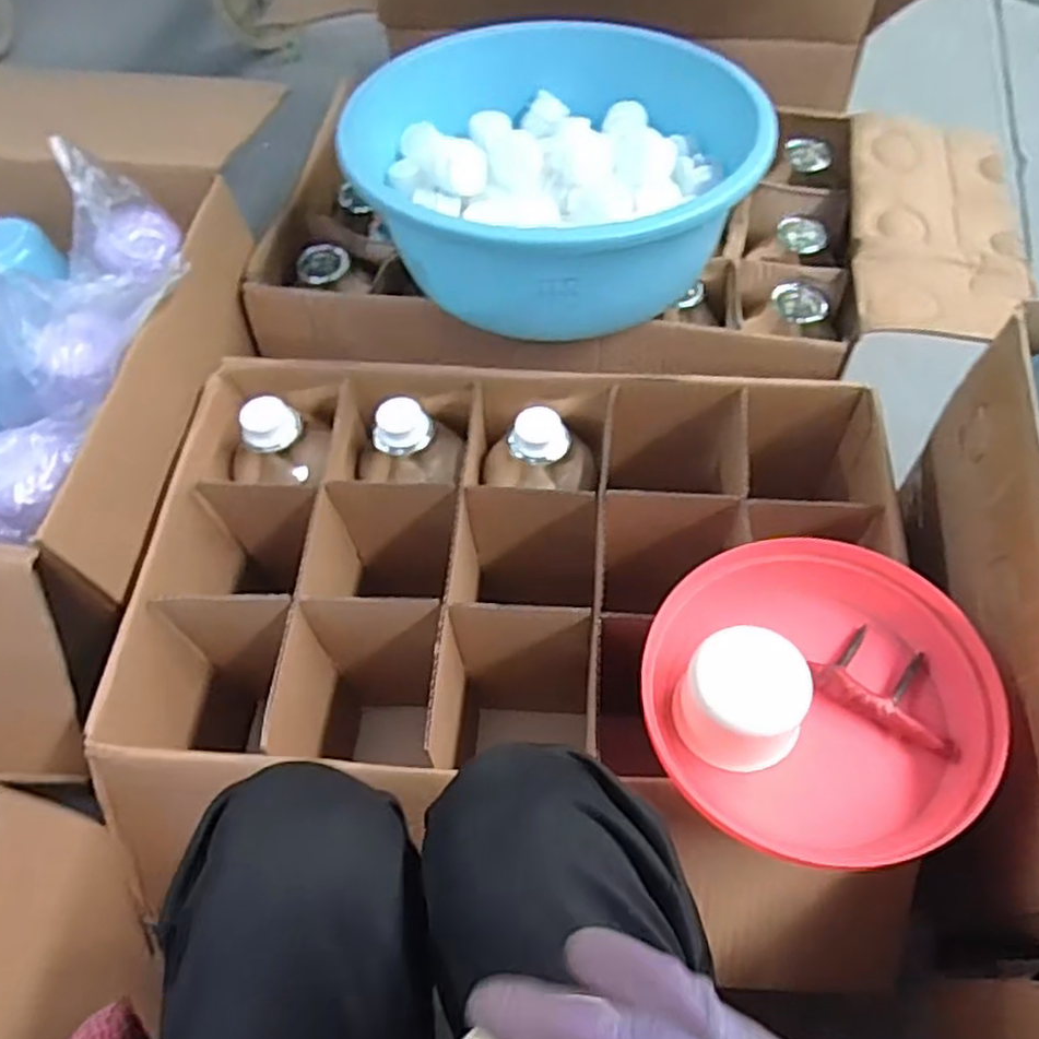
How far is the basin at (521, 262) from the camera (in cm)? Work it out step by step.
Opposite edges: (335, 147), (777, 147)
Actual size ≈ 42.9 cm
Apparent size = 777 - 335 = 442 px
Focal length ≈ 770 px
Distance from the camera = focal length · actual size / apparent size = 770 · 42.9 / 442 = 74.7 cm
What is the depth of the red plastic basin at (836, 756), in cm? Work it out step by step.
Opposite edges: (639, 698), (1007, 698)
Actual size ≈ 25.1 cm
Apparent size = 1007 - 639 = 368 px
Distance from the camera = focal length · actual size / apparent size = 770 · 25.1 / 368 = 52.5 cm
